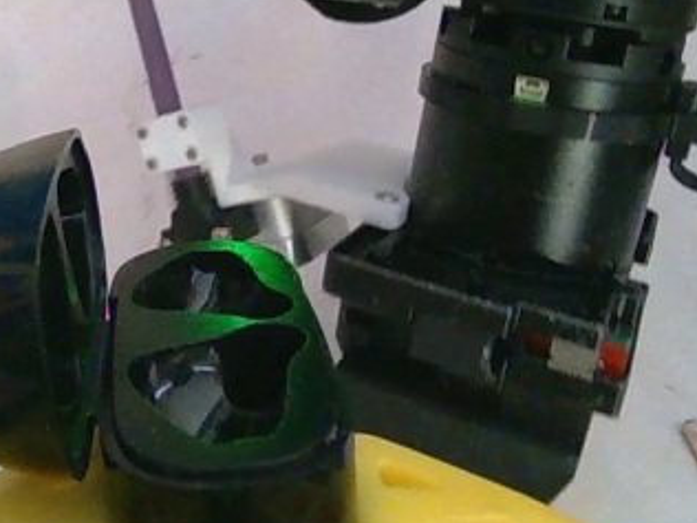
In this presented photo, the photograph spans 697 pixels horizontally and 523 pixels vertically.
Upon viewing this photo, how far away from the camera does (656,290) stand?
1.229 ft

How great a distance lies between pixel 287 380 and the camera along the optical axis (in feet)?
0.251

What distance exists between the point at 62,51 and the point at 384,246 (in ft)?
1.021

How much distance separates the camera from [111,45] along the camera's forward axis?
0.463 meters

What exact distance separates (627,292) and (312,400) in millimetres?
149

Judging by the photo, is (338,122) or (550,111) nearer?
(550,111)

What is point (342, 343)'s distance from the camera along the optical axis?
227mm

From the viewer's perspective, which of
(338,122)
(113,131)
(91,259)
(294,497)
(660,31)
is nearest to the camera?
(294,497)

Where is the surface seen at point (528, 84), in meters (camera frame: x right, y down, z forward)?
(0.039, -0.039, 0.193)

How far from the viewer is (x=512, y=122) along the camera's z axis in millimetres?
195

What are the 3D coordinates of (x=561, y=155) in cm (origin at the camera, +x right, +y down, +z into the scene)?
(4.6, -2.4, 19.7)

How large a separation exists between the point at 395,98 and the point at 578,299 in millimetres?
283

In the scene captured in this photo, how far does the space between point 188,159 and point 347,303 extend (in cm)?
6.4

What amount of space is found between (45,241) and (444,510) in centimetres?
4.0

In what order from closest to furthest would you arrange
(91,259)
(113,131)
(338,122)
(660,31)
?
(91,259) → (660,31) → (113,131) → (338,122)

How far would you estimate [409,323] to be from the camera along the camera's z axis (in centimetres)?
19.7

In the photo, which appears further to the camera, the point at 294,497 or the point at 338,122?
the point at 338,122

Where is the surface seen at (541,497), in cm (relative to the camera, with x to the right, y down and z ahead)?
(4.2, 5.2, 21.0)

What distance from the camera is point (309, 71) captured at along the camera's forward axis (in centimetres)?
47.1

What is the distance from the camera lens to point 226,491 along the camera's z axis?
0.208 ft

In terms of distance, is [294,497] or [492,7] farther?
[492,7]

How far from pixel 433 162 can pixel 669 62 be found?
0.056 metres

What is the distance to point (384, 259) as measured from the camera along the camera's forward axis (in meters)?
0.202
